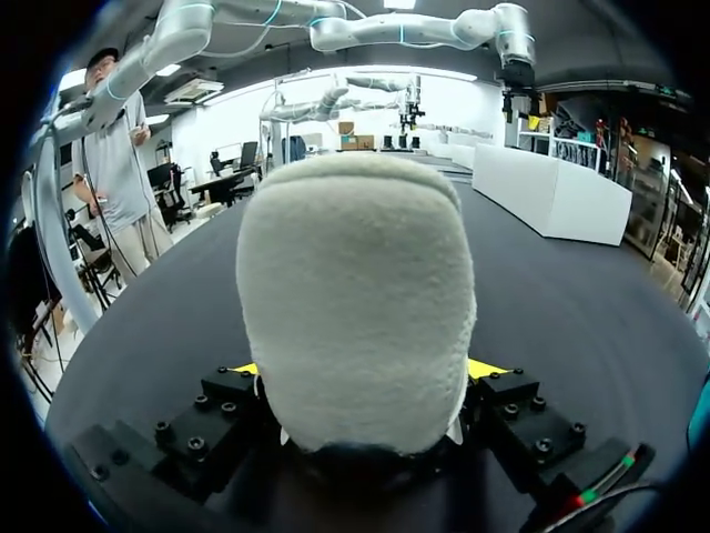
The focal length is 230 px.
nearer to lens (the spot at pixel (316, 86) / the spot at pixel (263, 107)): The spot at pixel (263, 107)
greater camera distance (the spot at pixel (173, 223), the spot at pixel (397, 103)): The spot at pixel (173, 223)
the spot at pixel (416, 113) camera distance: 1.28 m
